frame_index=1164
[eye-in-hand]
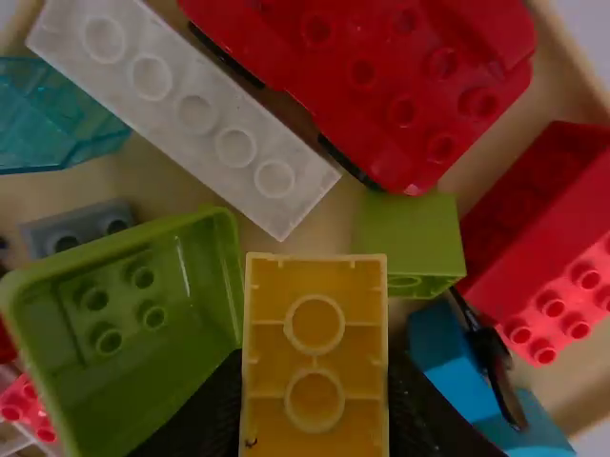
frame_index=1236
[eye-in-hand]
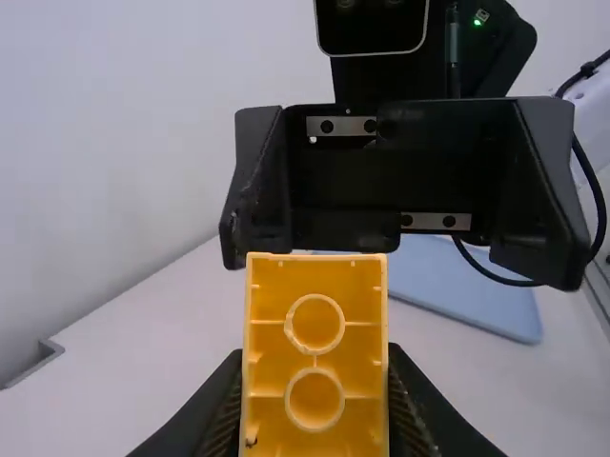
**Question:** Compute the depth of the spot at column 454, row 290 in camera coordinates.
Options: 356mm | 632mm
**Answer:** 632mm

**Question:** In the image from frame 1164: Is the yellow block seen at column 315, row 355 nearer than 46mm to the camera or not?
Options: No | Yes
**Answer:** No

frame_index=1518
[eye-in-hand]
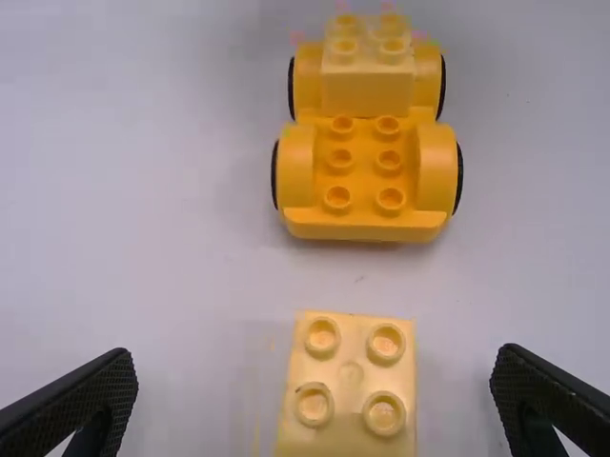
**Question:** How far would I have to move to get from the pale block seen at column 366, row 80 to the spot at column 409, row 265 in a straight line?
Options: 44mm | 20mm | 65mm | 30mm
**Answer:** 65mm

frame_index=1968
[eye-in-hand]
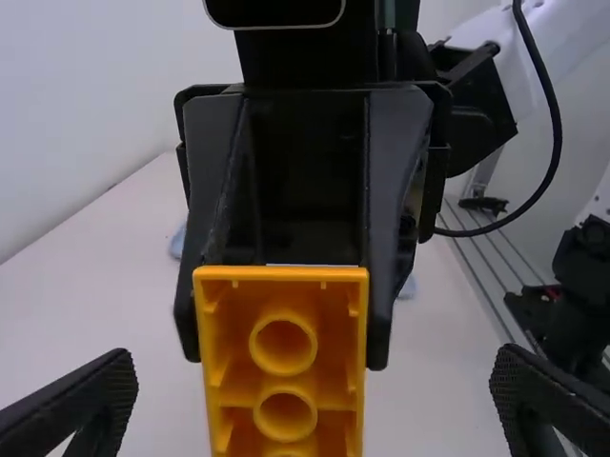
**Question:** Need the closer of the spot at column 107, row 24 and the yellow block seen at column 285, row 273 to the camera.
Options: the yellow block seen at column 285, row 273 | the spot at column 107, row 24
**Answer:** the yellow block seen at column 285, row 273

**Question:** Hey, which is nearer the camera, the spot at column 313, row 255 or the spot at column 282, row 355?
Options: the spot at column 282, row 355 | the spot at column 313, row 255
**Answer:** the spot at column 282, row 355

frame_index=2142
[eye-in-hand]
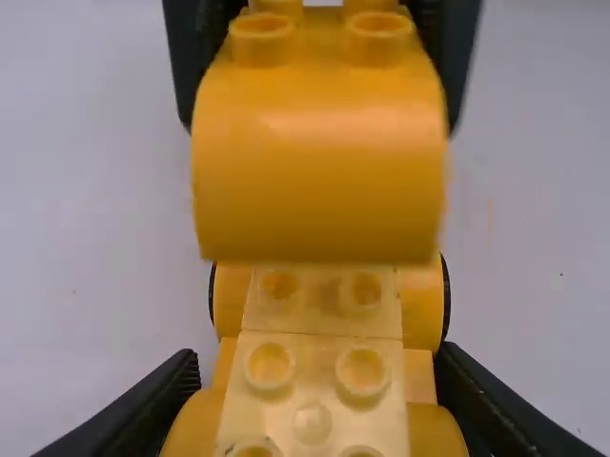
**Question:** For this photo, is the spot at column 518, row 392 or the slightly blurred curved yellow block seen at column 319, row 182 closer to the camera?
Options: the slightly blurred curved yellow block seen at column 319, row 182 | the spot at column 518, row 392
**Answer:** the slightly blurred curved yellow block seen at column 319, row 182

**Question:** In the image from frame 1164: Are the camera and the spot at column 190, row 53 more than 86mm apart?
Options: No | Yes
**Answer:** Yes

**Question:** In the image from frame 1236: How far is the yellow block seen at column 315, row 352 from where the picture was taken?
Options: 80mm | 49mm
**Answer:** 80mm

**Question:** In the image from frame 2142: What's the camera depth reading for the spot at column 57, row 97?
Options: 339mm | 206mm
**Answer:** 206mm

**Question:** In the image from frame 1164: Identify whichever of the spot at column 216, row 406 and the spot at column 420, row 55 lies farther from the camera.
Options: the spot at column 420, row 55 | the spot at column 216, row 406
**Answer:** the spot at column 420, row 55

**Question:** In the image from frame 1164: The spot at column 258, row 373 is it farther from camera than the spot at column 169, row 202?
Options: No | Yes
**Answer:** No

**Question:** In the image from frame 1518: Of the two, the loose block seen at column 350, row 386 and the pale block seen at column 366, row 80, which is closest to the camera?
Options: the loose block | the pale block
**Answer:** the loose block

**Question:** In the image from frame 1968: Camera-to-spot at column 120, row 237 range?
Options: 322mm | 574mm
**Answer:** 574mm

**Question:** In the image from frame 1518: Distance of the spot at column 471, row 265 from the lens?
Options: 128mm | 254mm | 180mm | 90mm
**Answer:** 128mm

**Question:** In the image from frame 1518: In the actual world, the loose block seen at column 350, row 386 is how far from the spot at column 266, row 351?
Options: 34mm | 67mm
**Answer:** 34mm

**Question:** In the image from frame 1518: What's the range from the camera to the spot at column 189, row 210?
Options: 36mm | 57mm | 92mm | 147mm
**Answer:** 147mm

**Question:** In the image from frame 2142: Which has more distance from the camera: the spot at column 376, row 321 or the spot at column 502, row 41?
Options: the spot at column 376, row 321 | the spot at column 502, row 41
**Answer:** the spot at column 502, row 41

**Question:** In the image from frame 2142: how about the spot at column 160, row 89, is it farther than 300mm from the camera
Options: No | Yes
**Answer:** No

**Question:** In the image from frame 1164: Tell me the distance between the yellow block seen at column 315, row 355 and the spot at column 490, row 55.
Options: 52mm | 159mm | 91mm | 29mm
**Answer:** 91mm

